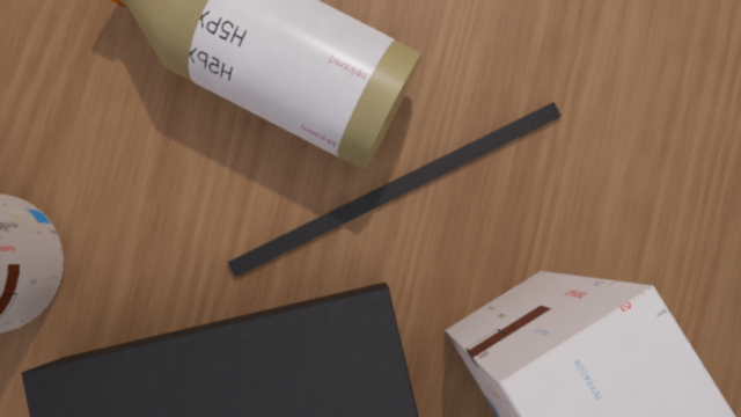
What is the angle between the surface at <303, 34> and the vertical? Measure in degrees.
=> 77
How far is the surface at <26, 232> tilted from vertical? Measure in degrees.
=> 0
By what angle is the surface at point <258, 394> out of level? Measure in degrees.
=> 0
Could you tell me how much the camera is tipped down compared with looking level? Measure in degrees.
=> 86
